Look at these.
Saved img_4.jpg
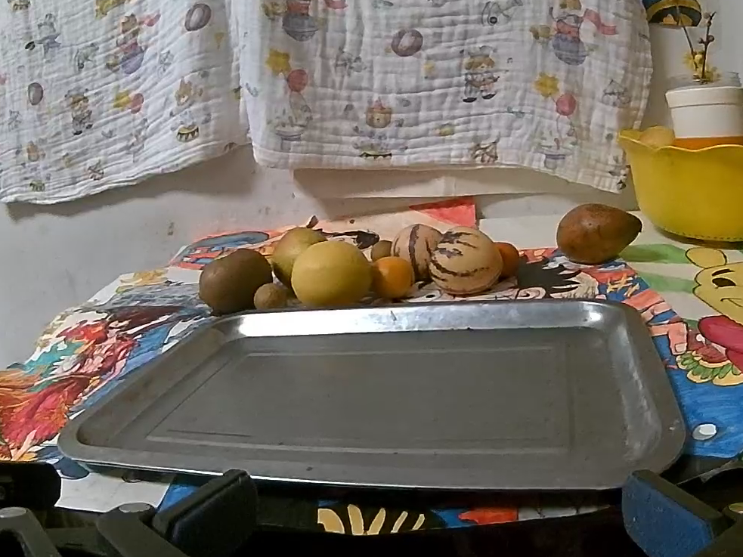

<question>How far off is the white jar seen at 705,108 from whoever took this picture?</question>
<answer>0.464 m</answer>
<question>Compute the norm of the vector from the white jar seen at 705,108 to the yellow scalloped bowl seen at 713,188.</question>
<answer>0.083 m</answer>
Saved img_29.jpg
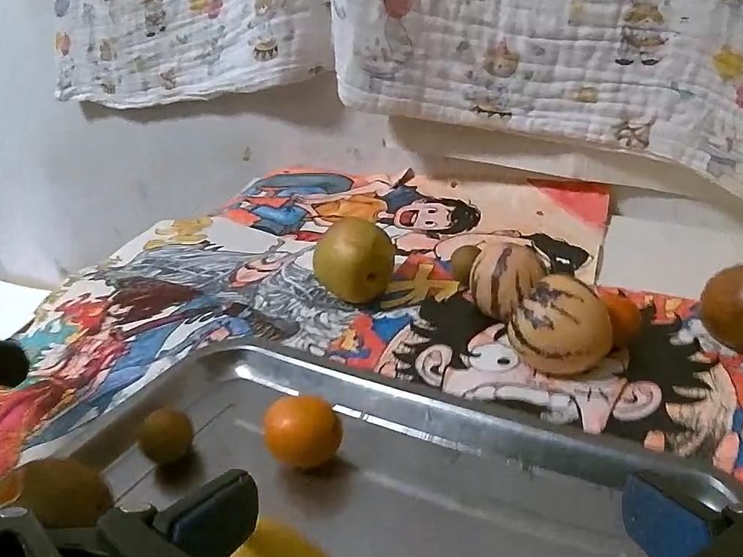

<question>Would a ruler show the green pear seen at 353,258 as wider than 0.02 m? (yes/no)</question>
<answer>yes</answer>
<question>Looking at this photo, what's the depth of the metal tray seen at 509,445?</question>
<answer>0.249 m</answer>
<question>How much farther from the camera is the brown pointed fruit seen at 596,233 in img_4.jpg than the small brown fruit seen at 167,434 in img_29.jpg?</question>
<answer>0.219 m</answer>
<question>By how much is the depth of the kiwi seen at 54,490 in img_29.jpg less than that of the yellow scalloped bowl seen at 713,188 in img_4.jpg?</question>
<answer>0.289 m</answer>
